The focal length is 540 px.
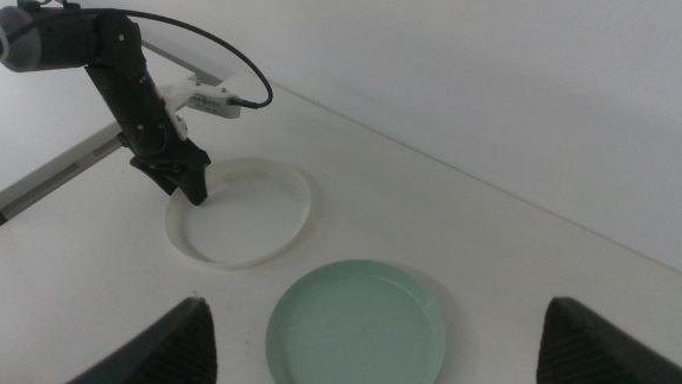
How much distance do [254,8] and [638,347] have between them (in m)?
0.82

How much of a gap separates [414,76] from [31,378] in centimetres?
55.9

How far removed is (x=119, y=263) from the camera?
0.66 metres

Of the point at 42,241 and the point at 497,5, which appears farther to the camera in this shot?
the point at 42,241

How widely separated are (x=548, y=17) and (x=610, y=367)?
1.710 ft

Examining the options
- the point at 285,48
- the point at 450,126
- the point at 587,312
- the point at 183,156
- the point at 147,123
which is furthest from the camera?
the point at 285,48

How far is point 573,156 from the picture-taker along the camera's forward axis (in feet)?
2.04

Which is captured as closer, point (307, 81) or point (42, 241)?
point (42, 241)

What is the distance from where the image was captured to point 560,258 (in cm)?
65.0

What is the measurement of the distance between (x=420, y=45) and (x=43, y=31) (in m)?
0.41

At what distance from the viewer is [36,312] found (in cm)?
61.3

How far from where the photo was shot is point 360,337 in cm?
57.0

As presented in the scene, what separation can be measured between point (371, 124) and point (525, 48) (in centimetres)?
29.2

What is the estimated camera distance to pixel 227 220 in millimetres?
708

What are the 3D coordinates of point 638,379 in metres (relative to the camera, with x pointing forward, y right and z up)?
(0.082, 0.046, -0.029)

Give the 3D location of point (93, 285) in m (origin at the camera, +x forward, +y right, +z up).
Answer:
(0.637, -0.293, -0.111)

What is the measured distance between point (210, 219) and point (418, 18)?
365mm

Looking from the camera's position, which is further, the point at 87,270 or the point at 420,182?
the point at 420,182

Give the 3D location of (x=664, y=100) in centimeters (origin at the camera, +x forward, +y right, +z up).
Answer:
(51.6, 30.9, 8.7)

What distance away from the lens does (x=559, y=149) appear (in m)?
0.63

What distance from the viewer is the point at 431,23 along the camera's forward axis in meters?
0.64

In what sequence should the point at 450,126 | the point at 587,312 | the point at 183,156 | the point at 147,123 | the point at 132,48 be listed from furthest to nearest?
1. the point at 450,126
2. the point at 183,156
3. the point at 147,123
4. the point at 132,48
5. the point at 587,312

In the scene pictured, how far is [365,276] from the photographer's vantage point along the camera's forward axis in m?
0.63
